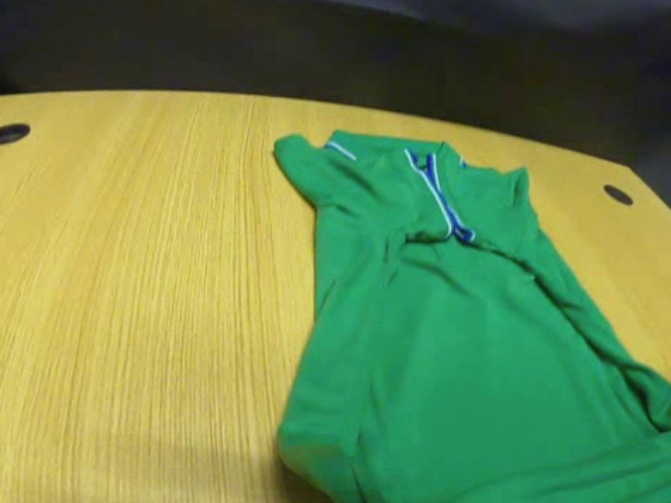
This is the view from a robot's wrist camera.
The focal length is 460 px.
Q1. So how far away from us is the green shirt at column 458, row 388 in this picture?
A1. About 230 millimeters.

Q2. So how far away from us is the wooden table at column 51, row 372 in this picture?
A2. About 191 millimeters.

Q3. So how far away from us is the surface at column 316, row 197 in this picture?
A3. About 338 millimeters.

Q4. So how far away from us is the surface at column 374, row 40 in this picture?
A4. About 438 millimeters.

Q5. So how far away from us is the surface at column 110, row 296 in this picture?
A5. About 236 millimeters.

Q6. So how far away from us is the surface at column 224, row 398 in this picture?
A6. About 205 millimeters.

